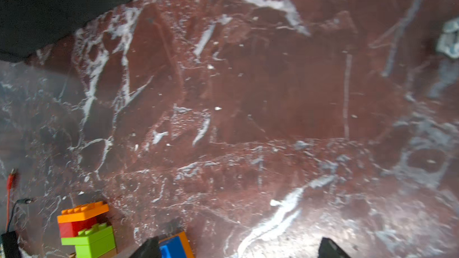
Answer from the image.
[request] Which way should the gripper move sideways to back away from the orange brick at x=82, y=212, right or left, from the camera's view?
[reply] right
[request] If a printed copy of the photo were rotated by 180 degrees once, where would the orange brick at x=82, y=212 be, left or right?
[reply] right
